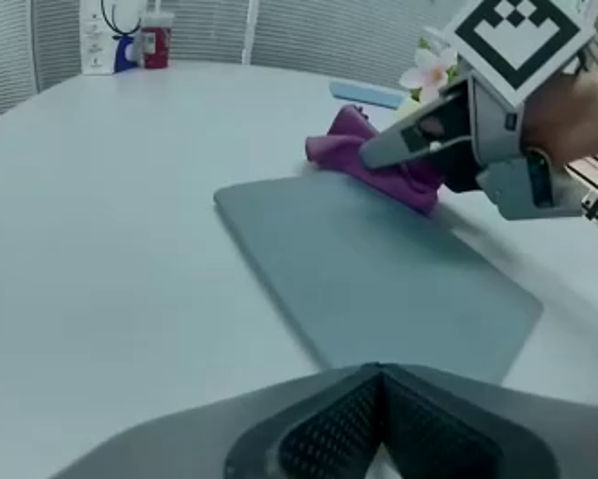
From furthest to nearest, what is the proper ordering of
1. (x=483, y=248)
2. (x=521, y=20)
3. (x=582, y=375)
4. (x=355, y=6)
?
(x=355, y=6) → (x=483, y=248) → (x=582, y=375) → (x=521, y=20)

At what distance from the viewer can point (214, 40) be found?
1.094 m

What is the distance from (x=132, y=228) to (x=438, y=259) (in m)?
0.223

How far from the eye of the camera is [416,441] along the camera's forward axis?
76 mm

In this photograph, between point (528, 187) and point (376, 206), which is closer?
point (528, 187)

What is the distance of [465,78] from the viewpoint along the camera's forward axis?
0.128 m

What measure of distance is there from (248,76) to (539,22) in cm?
68.1

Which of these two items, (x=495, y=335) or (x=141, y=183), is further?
(x=141, y=183)

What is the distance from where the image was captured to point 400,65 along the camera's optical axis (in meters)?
1.208

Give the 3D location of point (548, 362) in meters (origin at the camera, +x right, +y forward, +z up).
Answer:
(0.158, 0.123, -0.087)

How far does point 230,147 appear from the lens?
12.14 inches

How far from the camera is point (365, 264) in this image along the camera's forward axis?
174mm

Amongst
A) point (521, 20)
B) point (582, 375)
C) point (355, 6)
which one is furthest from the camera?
point (355, 6)

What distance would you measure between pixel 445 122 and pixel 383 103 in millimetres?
511

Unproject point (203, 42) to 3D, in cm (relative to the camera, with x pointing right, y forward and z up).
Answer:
(-48.1, 109.6, 87.1)

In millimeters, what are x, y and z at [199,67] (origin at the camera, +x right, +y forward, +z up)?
(-290, 676, 452)

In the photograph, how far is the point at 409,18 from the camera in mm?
1043

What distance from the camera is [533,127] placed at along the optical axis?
125 millimetres

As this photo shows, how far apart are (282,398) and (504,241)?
26.3 cm

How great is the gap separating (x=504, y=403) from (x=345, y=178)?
0.229 meters

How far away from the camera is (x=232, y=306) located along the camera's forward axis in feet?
0.508

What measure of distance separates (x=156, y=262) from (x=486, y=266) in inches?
9.29

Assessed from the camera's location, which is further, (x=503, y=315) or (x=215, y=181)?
(x=215, y=181)
